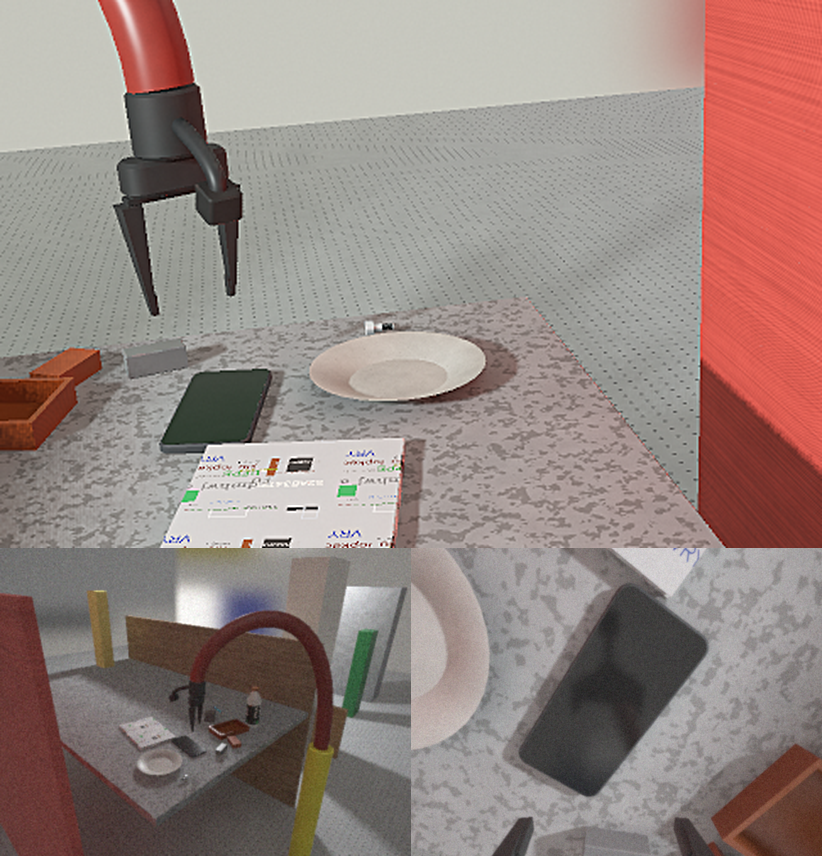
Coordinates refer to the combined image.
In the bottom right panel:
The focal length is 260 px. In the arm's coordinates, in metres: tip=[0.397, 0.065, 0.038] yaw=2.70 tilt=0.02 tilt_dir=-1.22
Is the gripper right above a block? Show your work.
Block: pixel (615, 851)
Spot straight below the gripper: (605, 744)
Offset right in the picture ≈ 0.008 m
Offset up in the picture ≈ -0.088 m
Picture right, in the arm's axes = (cos(yaw), sin(yaw)) = (cos(2.70), sin(2.70)) = (-0.904, 0.427)
Picture up, in the arm's axes = (-sin(yaw), cos(yaw)) = (-0.427, -0.904)
Move = offset right × picture right + offset up × picture up = 0.008 × (-0.904, 0.427) + (-0.088) × (-0.427, -0.904) = (0.030, 0.083) m
New position = tip + move = (0.397, 0.065) + (0.030, 0.083) = (0.427, 0.148) m
Distance to move = √(0.030² + 0.083²) = 0.088 m
Lined up (within 0.02 m)? 0.088 ≥ 0.02, so no
